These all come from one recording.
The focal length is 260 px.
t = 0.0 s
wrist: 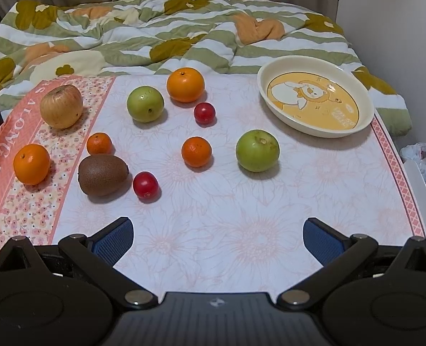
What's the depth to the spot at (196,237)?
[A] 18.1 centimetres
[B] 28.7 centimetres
[B] 28.7 centimetres
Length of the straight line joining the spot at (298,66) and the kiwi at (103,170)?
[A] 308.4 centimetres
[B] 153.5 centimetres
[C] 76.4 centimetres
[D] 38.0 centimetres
[D] 38.0 centimetres
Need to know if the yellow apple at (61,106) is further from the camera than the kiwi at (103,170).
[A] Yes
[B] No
[A] Yes
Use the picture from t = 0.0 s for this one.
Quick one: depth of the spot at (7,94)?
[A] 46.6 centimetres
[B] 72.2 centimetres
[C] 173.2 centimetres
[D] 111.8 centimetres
[B] 72.2 centimetres
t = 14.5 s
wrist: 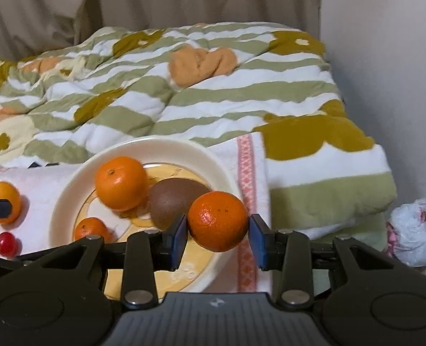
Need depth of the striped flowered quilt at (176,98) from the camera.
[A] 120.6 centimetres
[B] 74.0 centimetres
[B] 74.0 centimetres
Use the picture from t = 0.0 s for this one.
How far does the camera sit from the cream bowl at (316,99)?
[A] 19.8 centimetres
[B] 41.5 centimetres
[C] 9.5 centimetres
[B] 41.5 centimetres
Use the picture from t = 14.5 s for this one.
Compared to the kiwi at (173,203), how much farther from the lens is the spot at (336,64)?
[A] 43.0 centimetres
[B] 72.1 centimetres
[B] 72.1 centimetres
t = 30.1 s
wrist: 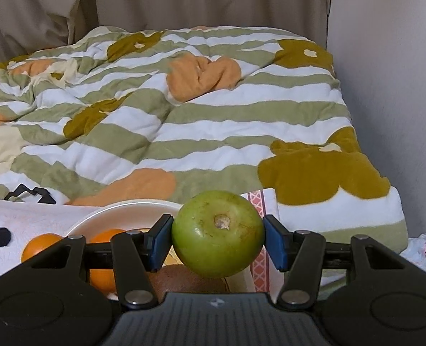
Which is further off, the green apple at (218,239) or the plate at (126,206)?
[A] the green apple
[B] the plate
[B] the plate
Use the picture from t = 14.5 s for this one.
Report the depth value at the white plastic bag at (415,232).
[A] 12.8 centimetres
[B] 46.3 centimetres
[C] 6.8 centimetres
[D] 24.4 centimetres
[B] 46.3 centimetres
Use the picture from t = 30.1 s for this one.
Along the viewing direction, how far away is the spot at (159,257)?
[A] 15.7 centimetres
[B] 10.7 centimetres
[B] 10.7 centimetres
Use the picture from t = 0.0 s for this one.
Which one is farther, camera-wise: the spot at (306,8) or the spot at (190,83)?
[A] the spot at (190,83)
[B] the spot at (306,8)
[B] the spot at (306,8)
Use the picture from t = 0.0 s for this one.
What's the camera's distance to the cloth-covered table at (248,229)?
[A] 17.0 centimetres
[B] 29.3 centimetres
[B] 29.3 centimetres
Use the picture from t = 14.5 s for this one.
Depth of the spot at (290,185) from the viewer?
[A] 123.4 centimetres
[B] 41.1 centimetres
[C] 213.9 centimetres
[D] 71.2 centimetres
[B] 41.1 centimetres
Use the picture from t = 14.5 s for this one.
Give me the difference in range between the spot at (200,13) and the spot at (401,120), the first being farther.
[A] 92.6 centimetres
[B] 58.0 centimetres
[B] 58.0 centimetres
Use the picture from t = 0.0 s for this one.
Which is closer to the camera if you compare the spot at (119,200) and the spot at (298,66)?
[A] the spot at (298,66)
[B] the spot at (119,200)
[B] the spot at (119,200)
